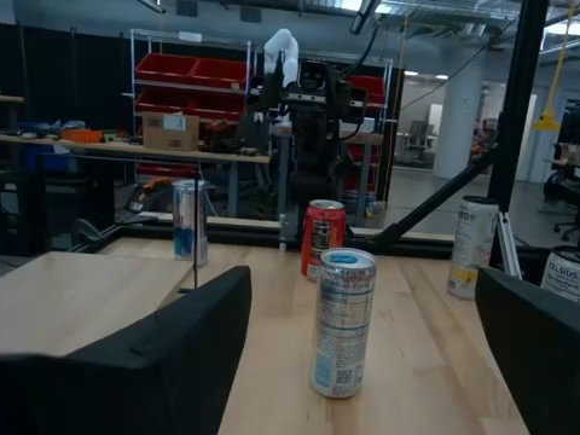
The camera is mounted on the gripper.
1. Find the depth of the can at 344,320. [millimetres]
Its depth is about 349 millimetres.
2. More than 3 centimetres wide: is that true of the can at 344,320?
Yes
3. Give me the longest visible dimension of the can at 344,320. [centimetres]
I'd put the can at 344,320 at 14.6 centimetres.
